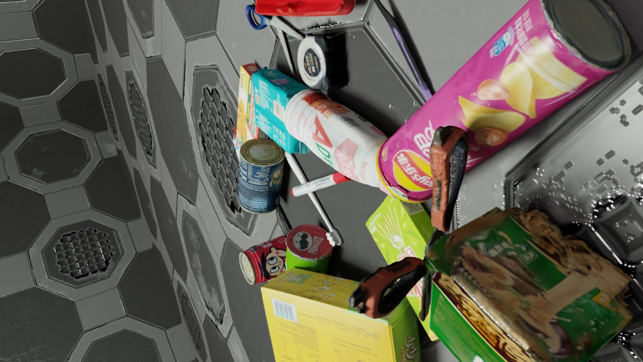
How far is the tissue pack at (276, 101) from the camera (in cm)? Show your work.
Endpoints: (280, 70), (280, 146)
Actual size ≈ 11.0 cm
Size in the image = 146 - 70 = 76 px
Focal length ≈ 460 px
Depth = focal length × actual size / size in the image = 460 × 11.0 / 76 = 66.6 cm
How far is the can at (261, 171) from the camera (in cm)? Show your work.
Endpoints: (263, 139), (257, 214)
Actual size ≈ 12.7 cm
Size in the image = √((263 - 257)² + (214 - 139)²) = 75 px
Depth = focal length × actual size / size in the image = 460 × 12.7 / 75 = 77.9 cm
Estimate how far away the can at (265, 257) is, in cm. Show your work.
Endpoints: (239, 265), (286, 247)
Actual size ≈ 9.1 cm
Size in the image = √((286 - 239)² + (265 - 247)²) = 50 px
Depth = focal length × actual size / size in the image = 460 × 9.1 / 50 = 83.7 cm
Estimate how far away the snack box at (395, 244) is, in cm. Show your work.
Endpoints: (368, 218), (437, 338)
Actual size ≈ 15.3 cm
Size in the image = √((437 - 368)² + (338 - 218)²) = 138 px
Depth = focal length × actual size / size in the image = 460 × 15.3 / 138 = 51.0 cm
